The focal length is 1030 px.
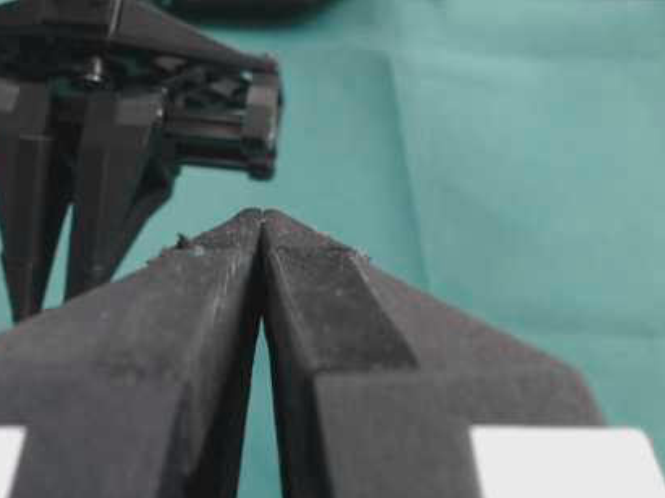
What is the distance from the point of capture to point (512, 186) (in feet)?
1.86

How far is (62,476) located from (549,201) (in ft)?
1.72

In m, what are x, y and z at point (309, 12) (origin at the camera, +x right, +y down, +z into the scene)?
(-0.015, -0.158, 0.680)

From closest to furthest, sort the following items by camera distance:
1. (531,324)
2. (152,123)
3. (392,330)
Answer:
(392,330)
(152,123)
(531,324)

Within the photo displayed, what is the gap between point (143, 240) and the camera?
0.51 meters

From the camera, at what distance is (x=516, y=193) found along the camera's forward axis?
22.10 inches

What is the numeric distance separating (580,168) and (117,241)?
1.156ft

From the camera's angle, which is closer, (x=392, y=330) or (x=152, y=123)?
(x=392, y=330)

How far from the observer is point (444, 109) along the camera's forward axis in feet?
2.01

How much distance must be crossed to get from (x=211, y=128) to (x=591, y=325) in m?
0.25

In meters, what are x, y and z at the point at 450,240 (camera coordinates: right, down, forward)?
(0.060, -0.005, 0.531)

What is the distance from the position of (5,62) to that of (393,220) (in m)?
0.26

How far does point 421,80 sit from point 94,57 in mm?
344

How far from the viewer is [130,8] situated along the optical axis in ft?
1.06

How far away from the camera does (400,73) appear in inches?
25.15

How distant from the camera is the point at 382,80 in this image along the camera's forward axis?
632 millimetres

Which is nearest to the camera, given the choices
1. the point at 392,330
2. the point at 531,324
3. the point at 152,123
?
the point at 392,330

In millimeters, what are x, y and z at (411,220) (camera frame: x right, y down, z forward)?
(41, -15, 538)

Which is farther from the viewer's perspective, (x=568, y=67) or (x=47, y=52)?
(x=568, y=67)

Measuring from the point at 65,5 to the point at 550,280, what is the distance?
0.960 feet

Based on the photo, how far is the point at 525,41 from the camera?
677 mm

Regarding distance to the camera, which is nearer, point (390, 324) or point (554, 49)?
point (390, 324)

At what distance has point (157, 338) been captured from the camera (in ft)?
0.23
